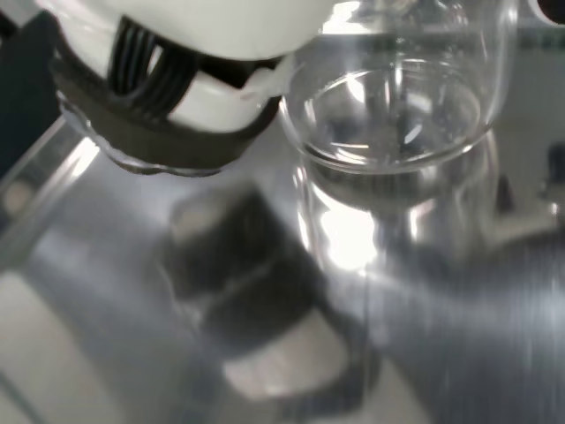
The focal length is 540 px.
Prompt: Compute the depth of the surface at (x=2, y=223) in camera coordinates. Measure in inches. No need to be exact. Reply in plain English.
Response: About 10 inches.

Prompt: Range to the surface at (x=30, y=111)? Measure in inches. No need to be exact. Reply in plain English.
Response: Estimated at 12 inches.

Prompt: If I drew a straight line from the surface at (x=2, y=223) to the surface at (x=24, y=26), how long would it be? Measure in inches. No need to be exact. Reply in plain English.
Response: 9 inches or so.

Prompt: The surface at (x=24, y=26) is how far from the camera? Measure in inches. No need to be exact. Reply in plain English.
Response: 16 inches, roughly.

